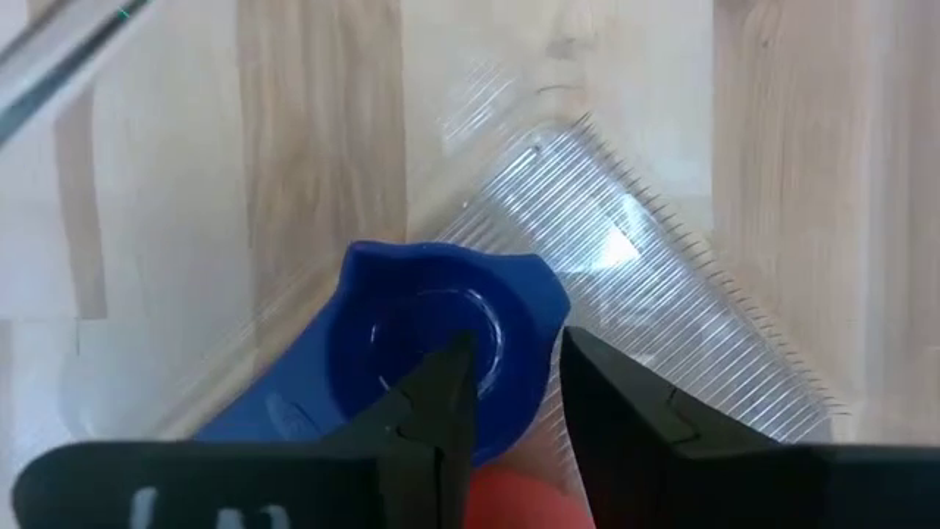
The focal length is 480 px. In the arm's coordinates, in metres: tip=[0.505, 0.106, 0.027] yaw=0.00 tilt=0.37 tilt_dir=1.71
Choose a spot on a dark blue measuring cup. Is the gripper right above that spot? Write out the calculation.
Dark blue measuring cup: at (426, 291)
Spot straight below the gripper: (520, 343)
Gap right in the image ≈ -0.023 m
Gap up in the image ≈ 0.012 m
Image right, in the arm's axes = (cos(yaw), sin(yaw)) = (cos(0.00), sin(0.00)) = (1.000, 0.000)
Image up, in the arm's axes = (-sin(yaw), cos(yaw)) = (0.000, 1.000)
Move = gap right × image right + gap up × image up = -0.023 × (1.000, 0.000) + 0.012 × (0.000, 1.000) = (-0.023, 0.012) m
Goal = tip + move = (0.505, 0.106) + (-0.023, 0.012) = (0.482, 0.118) m
Distance to move = √((-0.023)² + 0.012²) = 0.026 m
Lined up (within 0.02 m)? 0.026 ≥ 0.02, so no
